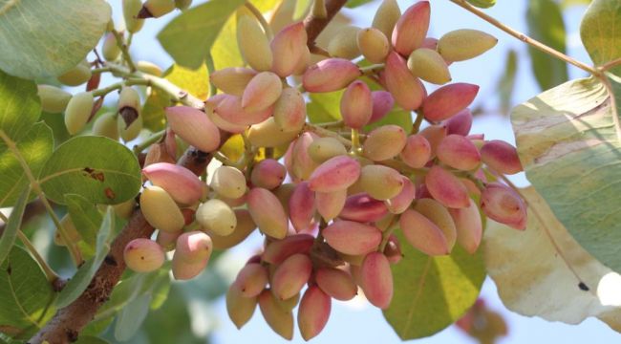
* **pixel <404, 13> depth from viewpoint:** 51.0 centimeters.
* **the large oval leaf at <432, 290>/the red-tipped pistachio at <175, 182> closer to camera:** The red-tipped pistachio.
* **distance from camera to pixel <234, 125>:** 50.5 centimeters.
* **sensor-to-pixel <593, 214> distance:** 47.6 centimeters.
